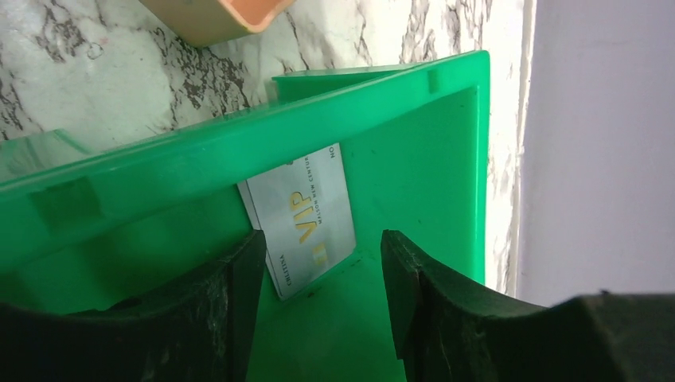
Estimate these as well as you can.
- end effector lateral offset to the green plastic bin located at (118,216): 2.7 cm to the left
